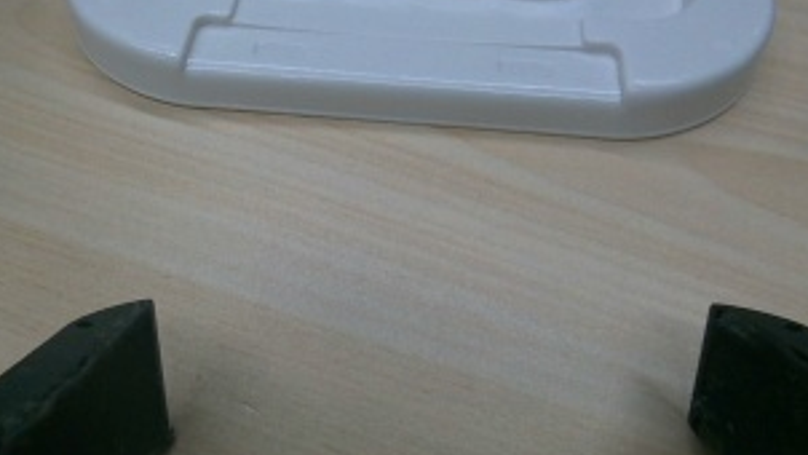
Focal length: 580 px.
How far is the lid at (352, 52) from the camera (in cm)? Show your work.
True size ≈ 15.2 cm
Endpoints: (86, 52), (761, 52)
Size in pixels = 761 − 86 = 675 px
Depth = focal length × true size / size in pixels = 580 × 15.2 / 675 = 13.1 cm
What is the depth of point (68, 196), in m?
0.121
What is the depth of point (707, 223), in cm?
11.8
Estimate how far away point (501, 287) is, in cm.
11.1
